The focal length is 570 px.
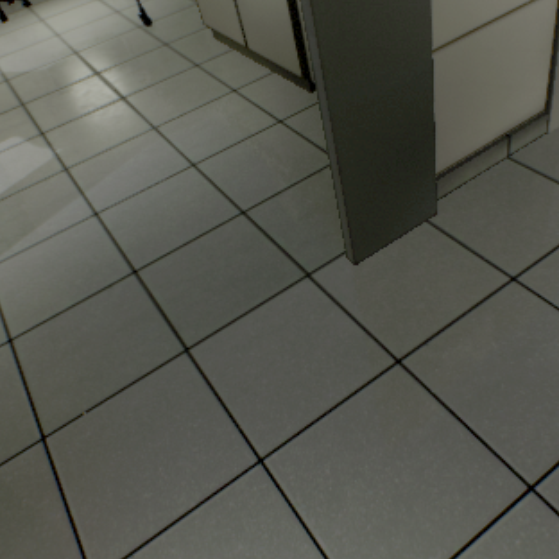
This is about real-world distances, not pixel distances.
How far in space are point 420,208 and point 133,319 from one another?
1125 millimetres

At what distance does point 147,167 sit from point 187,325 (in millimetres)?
1104

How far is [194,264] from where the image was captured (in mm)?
2261

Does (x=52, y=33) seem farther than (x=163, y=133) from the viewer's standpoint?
Yes

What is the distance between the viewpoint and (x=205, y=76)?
3.42 metres

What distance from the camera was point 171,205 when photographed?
2568mm

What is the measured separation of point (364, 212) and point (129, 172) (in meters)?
1.38

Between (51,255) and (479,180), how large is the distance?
5.94 feet

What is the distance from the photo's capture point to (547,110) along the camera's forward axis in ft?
7.51

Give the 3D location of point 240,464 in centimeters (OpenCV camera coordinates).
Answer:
(-10, 51, 164)

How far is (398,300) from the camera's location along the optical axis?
75.5 inches

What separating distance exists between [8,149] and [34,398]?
6.06 ft

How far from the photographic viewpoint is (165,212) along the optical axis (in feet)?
8.33

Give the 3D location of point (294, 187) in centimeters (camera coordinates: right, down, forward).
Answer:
(7, -41, 247)

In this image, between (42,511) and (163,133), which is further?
(163,133)

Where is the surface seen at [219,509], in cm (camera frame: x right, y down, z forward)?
(-15, 60, 156)

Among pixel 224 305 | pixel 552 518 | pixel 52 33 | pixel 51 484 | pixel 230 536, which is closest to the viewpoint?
pixel 552 518

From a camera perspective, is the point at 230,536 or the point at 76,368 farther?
the point at 76,368

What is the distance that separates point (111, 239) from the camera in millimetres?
2484

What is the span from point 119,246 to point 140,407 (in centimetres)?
84

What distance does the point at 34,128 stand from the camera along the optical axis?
338 centimetres

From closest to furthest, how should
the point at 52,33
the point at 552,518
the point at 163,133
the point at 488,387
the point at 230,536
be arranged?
the point at 552,518 → the point at 230,536 → the point at 488,387 → the point at 163,133 → the point at 52,33

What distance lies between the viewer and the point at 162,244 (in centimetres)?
239
